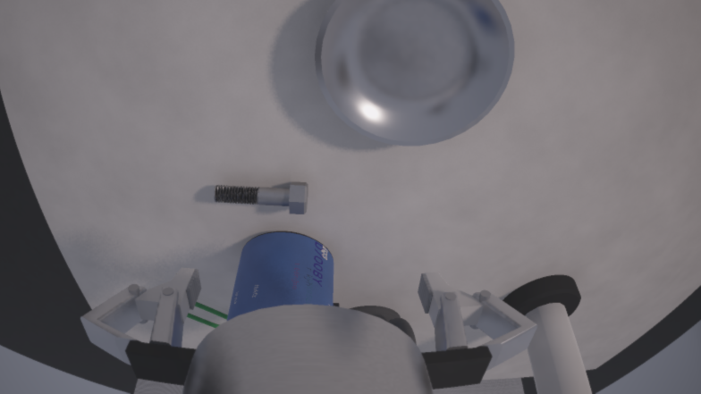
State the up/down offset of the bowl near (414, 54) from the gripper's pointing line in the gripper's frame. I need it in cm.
8.9 centimeters up
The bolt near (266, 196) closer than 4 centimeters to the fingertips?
Nope
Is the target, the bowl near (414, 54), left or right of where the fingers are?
Right
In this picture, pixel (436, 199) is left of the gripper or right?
Right
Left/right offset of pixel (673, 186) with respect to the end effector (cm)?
31.6 centimeters to the right
